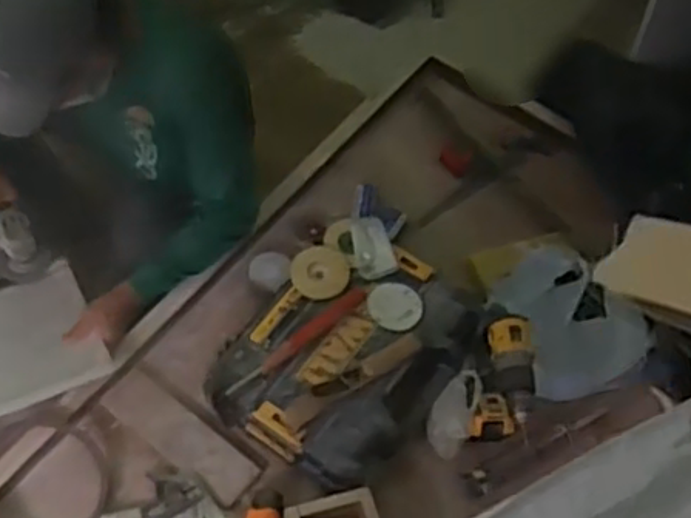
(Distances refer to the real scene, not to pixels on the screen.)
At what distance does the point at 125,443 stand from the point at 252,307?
355 millimetres

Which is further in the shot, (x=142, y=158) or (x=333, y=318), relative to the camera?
(x=142, y=158)

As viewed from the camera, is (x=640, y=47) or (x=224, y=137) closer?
(x=224, y=137)

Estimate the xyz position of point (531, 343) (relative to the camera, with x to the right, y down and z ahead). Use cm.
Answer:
(28.7, 13.3, 140.9)

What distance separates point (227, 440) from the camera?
1.465 meters

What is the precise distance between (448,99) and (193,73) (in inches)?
23.97

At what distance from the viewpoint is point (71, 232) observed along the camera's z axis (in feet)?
5.650

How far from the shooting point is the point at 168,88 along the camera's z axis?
148.0cm

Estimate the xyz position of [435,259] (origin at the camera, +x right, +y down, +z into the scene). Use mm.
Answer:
(175, 5, 1786)

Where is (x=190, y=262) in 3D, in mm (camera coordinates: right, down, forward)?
(-282, 9, 1628)

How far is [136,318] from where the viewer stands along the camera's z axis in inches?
62.44

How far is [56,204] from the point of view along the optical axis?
5.598 ft

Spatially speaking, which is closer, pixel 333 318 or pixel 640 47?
pixel 333 318

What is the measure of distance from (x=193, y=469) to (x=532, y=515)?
4.172 ft

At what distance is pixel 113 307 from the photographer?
5.161ft

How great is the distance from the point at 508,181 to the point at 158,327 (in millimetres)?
764

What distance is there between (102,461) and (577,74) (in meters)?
1.140

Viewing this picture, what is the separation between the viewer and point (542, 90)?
1.858 m

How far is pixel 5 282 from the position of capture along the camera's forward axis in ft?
5.601

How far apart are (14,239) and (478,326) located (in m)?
0.882

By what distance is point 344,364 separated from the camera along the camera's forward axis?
1509mm
